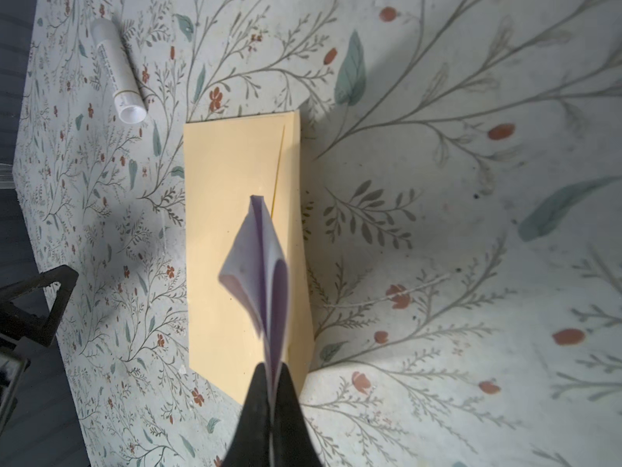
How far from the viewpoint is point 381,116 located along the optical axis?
0.443ft

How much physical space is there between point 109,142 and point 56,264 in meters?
0.362

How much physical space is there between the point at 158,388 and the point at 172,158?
261mm

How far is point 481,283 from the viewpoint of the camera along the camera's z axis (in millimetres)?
127

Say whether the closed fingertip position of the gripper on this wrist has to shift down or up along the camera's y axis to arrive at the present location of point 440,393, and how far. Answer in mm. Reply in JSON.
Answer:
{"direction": "down", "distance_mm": 25}

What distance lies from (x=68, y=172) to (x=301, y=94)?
43.6 cm

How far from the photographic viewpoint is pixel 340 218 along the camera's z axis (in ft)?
0.503

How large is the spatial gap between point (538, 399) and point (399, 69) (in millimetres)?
145

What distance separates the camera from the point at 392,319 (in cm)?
14.9

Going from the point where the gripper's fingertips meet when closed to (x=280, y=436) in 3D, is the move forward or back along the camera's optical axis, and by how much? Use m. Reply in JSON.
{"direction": "back", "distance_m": 0.030}

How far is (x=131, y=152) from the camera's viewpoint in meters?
0.260

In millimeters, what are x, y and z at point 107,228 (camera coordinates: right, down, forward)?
(-273, -7, 314)

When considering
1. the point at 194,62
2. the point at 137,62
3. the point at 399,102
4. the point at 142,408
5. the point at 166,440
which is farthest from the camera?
the point at 142,408

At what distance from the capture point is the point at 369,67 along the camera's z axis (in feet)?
0.441

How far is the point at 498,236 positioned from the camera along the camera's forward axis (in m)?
0.121

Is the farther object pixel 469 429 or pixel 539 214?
pixel 469 429

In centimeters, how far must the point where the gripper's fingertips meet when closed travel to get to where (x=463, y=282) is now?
9.4

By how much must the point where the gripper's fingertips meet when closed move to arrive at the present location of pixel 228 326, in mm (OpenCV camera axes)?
(-55, 25, 120)

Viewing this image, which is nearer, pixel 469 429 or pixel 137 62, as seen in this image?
pixel 469 429

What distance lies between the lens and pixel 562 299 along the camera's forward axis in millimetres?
115

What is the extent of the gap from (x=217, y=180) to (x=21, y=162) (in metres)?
0.669

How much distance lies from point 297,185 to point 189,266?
0.137 m

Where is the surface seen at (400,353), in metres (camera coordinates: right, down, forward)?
(0.046, 0.060, 0.149)

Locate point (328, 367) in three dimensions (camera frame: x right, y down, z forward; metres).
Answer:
(0.009, 0.081, 0.173)

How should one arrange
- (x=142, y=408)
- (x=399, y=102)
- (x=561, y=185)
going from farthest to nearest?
1. (x=142, y=408)
2. (x=399, y=102)
3. (x=561, y=185)

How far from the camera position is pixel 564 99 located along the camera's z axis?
4.19 inches

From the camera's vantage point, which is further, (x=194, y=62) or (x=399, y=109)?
(x=194, y=62)
